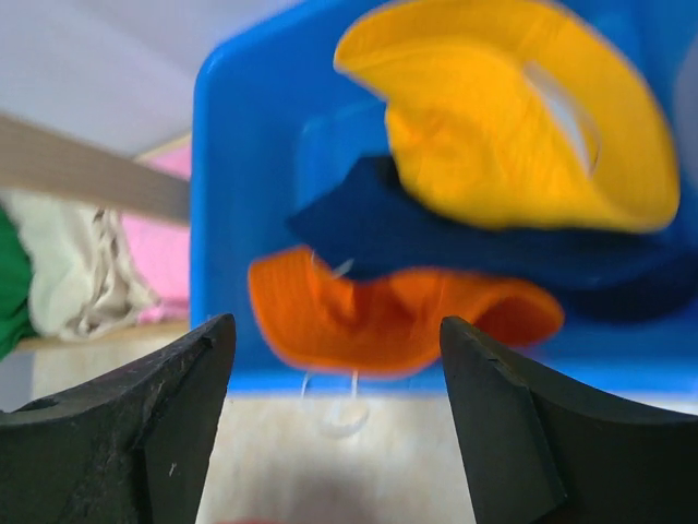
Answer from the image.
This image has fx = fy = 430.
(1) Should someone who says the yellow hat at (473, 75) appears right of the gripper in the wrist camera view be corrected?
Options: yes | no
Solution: no
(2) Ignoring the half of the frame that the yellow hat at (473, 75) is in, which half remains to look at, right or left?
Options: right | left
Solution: left
